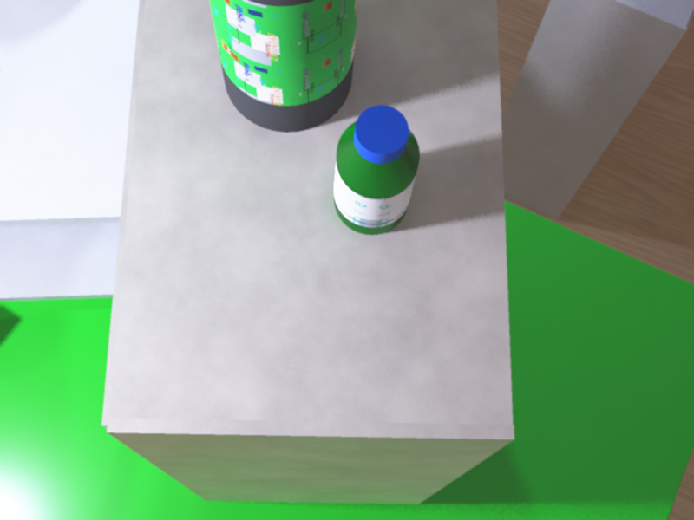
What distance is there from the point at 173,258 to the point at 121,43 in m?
0.45

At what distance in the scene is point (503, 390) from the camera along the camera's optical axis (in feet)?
2.03

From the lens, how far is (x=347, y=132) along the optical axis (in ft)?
1.90

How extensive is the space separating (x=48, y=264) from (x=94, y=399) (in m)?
0.18

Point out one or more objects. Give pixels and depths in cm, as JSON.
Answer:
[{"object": "bottle", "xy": [375, 171], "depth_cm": 56.3}]

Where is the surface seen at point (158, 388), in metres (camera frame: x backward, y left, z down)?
(-0.611, 0.116, 0.079)

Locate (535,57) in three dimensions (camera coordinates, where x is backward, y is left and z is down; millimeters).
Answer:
(-1702, -324, -348)

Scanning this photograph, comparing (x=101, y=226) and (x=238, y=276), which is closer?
(x=238, y=276)

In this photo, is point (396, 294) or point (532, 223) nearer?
point (396, 294)

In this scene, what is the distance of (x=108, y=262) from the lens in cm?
122.1

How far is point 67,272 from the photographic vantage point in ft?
3.99

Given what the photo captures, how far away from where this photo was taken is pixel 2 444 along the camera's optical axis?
1164 mm

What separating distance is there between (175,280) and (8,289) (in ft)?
2.13

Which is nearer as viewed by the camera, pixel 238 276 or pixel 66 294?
pixel 238 276

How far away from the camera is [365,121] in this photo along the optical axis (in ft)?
1.81

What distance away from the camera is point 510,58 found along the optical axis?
93.17 inches

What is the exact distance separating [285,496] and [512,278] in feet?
1.31

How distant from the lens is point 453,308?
24.91 inches
